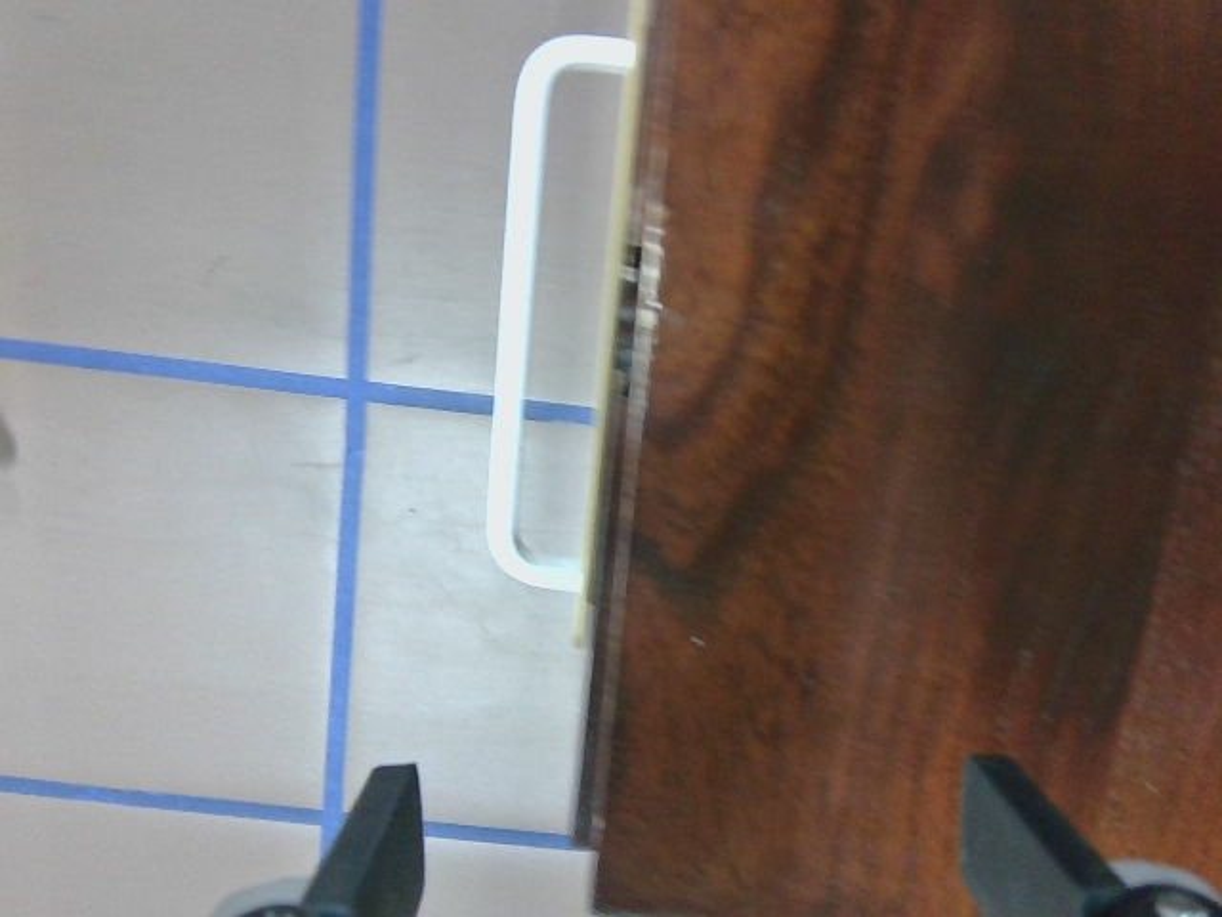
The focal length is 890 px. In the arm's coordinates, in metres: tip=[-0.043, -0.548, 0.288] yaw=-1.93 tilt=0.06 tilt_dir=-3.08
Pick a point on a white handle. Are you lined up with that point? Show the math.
White handle: at (569, 52)
Where the gripper would land: (656, 622)
Gap right in the image ≈ -0.023 m
Gap up in the image ≈ 0.202 m
Image right, in the arm's axes = (cos(yaw), sin(yaw)) = (cos(-1.93), sin(-1.93)) = (-0.352, -0.936)
Image up, in the arm's axes = (-sin(yaw), cos(yaw)) = (0.936, -0.352)
Move = gap right × image right + gap up × image up = -0.023 × (-0.352, -0.936) + 0.202 × (0.936, -0.352) = (0.197, -0.050) m
Goal = tip + move = (-0.043, -0.548) + (0.197, -0.050) = (0.154, -0.598) m
Distance to move = √(0.197² + (-0.050)²) = 0.203 m
Lined up (within 0.02 m)? 0.203 ≥ 0.02, so no
